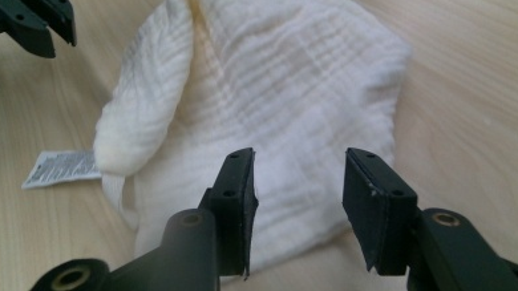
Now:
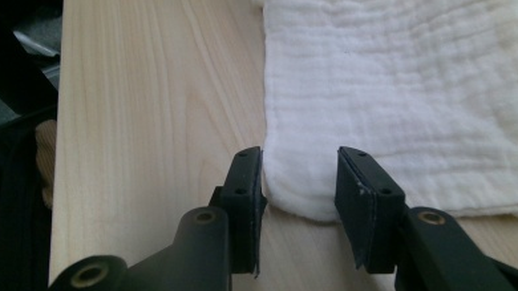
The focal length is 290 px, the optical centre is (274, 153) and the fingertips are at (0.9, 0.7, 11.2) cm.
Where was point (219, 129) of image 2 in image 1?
[97, 218]
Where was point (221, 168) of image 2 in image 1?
[99, 251]
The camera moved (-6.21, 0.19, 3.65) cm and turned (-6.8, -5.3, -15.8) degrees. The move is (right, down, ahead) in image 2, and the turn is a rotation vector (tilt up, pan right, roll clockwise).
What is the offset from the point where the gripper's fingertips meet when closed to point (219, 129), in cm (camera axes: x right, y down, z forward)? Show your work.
Match in image 1: (97, 218)
Lens distortion: small
With the camera's turn undone = (97, 218) rotated by (6.8, 5.3, 15.8) degrees = (128, 137)
Parallax in x = 128 - 219 = -91 px
Pixels from centre = 128 - 274 = -146 px
Depth = (focal length * move right - pixels from centre * move ahead) / parallax = (290 * (-6.21) - (-146) * 3.65) / (-91) = (-1800.9 - (-532.9)) / (-91) = -1268 / (-91) = 13.9 cm
Right of the camera = (x - centre x) * depth / focal length = (219 - 274) * 13.9 / 290 = -2.6 cm
Down from the camera = (y - centre y) * depth / focal length = (129 - 153) * 13.9 / 290 = -1.2 cm
Offset = (right, down, depth) - fingertips = (-2.6, -1.2, 13.9) - (0.9, 0.7, 11.2) = (-3.5, -1.9, 2.7) cm
Would closing now pinch that exact spot? no
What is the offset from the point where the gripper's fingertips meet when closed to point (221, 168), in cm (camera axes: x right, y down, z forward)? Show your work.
Match in image 1: (99, 251)
Lens distortion: small
With the camera's turn undone = (99, 251) rotated by (6.8, 5.3, 15.8) degrees = (123, 167)
Parallax in x = 123 - 221 = -98 px
Pixels from centre = 123 - 274 = -151 px
Depth = (focal length * move right - pixels from centre * move ahead) / parallax = (290 * (-6.21) - (-151) * 3.65) / (-98) = (-1800.9 - (-551.15)) / (-98) = -1249.75 / (-98) = 12.8 cm
Right of the camera = (x - centre x) * depth / focal length = (221 - 274) * 12.8 / 290 = -2.3 cm
Down from the camera = (y - centre y) * depth / focal length = (168 - 153) * 12.8 / 290 = 0.7 cm
Offset = (right, down, depth) - fingertips = (-2.3, 0.7, 12.8) - (0.9, 0.7, 11.2) = (-3.2, 0.0, 1.6) cm
Would closing now pinch that exact spot? no
